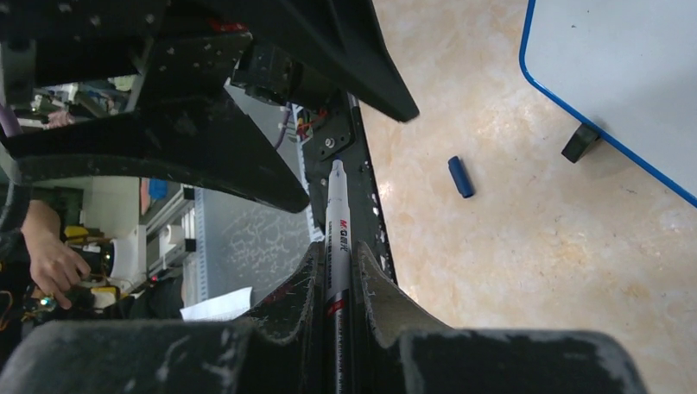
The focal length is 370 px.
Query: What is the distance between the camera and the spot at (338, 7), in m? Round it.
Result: 0.13 m
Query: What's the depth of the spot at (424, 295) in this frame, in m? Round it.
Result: 0.38 m
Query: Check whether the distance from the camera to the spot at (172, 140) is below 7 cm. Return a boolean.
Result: False
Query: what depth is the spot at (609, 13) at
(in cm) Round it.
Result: 21 cm
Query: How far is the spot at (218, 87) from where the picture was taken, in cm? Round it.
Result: 19 cm
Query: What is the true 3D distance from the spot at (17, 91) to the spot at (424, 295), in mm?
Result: 348 mm
